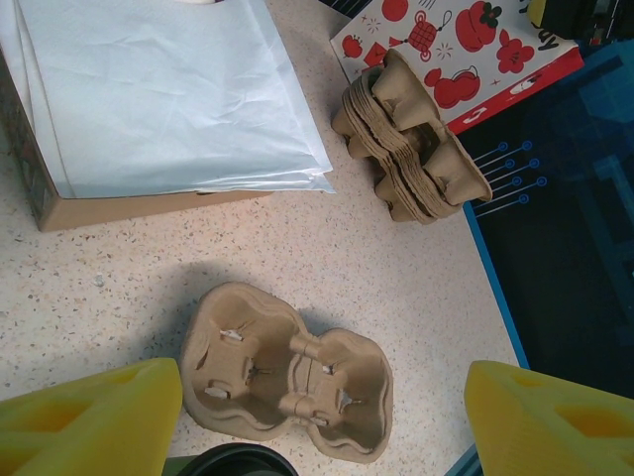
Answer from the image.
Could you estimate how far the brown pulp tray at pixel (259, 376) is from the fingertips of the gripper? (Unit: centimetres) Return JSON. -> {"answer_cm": 24.3}
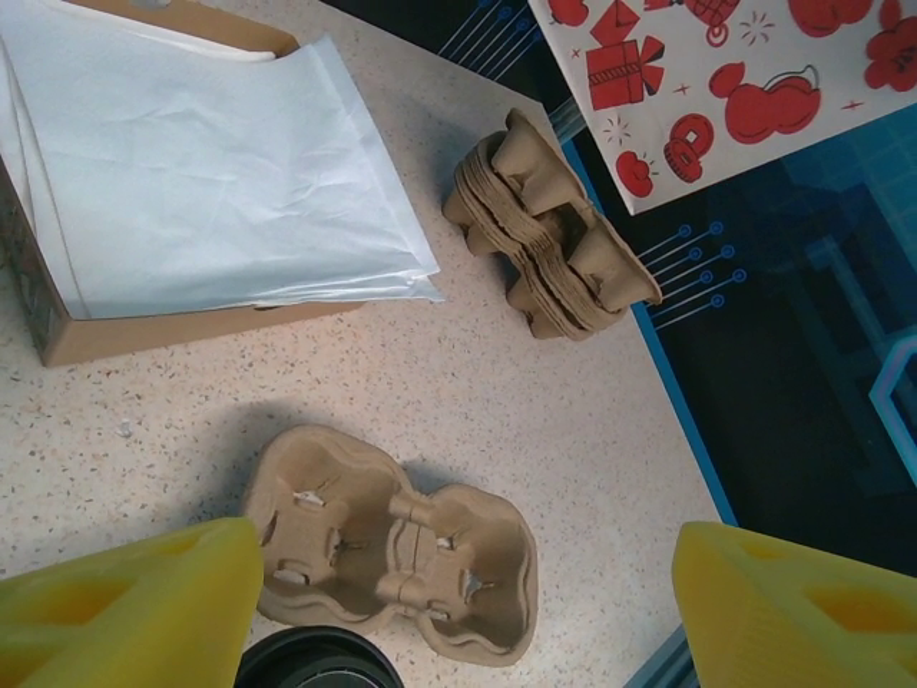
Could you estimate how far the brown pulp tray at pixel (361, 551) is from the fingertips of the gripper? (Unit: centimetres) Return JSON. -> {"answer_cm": 26.1}
